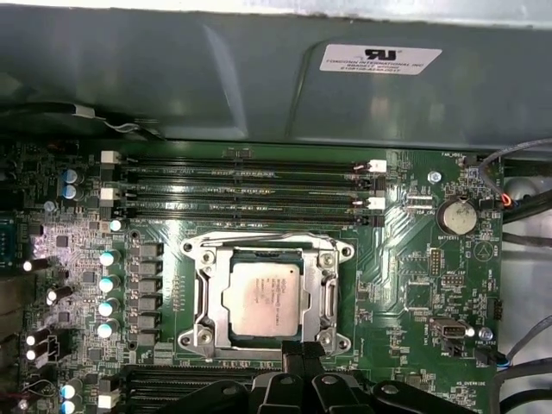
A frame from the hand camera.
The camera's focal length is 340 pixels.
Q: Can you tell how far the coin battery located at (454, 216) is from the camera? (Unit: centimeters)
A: 20.0 cm
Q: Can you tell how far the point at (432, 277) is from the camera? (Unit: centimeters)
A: 20.6 cm
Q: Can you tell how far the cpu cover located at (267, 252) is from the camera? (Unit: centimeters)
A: 20.1 cm
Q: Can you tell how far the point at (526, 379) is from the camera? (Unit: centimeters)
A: 22.0 cm
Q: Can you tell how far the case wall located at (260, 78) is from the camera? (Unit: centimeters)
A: 10.9 cm
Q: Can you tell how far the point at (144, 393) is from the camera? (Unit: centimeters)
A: 19.7 cm
